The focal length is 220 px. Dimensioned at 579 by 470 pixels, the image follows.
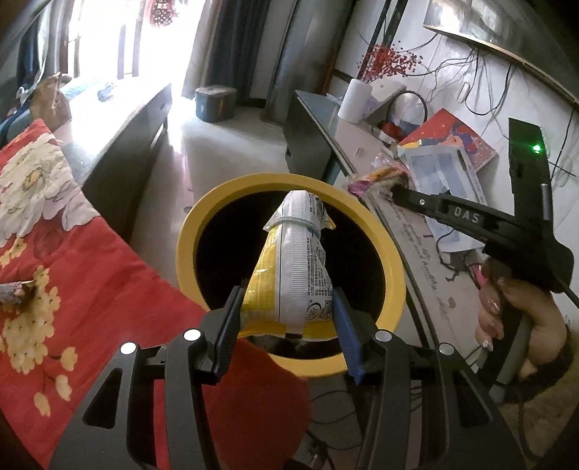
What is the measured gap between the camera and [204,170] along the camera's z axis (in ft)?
3.609

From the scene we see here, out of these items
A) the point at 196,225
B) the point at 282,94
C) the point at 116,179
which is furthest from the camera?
the point at 282,94

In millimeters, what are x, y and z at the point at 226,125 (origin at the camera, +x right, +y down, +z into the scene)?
(-463, -813, 1475)

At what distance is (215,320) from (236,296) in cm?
2.1

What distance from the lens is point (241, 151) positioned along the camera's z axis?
1.285 metres

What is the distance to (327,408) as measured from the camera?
0.444 meters

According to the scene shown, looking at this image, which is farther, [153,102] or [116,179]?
[153,102]

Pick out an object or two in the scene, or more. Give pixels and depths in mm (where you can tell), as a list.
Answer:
- round yellow-rimmed trash bin (393, 260): 266 mm
- red floral blanket (72, 253)
- pink-and-purple foil wrapper (377, 177)
- yellow-and-white crinkled plastic snack bag (290, 268): 116 mm

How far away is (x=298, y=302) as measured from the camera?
0.348ft

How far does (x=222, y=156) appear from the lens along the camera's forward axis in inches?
47.98

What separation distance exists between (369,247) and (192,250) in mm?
230

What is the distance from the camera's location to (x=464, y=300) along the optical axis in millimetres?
362

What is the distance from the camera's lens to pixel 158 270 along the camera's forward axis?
698 mm

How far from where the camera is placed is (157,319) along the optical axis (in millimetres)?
104

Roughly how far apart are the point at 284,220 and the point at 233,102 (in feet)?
5.689

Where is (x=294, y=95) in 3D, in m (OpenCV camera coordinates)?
(0.028, -0.736, 1.015)

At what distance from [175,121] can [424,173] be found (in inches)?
66.19

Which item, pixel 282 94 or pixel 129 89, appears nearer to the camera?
pixel 129 89
